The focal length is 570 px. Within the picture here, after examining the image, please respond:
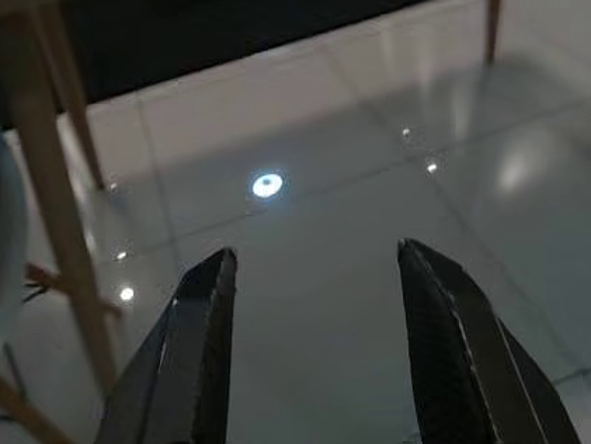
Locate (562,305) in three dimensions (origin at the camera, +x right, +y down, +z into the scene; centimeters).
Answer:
(42.9, 13.4, 94.6)

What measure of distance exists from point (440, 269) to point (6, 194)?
672 mm

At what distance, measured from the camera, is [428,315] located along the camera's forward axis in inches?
3.51

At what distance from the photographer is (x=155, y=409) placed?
0.070 metres

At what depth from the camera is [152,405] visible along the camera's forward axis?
7.1 centimetres

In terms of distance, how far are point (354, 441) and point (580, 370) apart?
1.155 feet

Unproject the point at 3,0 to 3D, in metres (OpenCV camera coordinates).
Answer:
(-0.216, -0.163, 0.407)

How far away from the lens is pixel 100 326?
72.8cm

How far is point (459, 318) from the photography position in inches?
3.07

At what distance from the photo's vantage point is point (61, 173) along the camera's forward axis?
0.612 meters

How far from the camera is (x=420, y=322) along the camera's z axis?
0.095 meters

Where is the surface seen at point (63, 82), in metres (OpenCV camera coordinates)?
(-0.419, -0.252, 1.010)

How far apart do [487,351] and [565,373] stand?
90.4 centimetres

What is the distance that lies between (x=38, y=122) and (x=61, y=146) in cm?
4.0

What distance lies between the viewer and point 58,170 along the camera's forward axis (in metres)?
0.608

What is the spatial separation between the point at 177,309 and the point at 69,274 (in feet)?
2.090

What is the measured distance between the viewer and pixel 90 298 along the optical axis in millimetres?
699
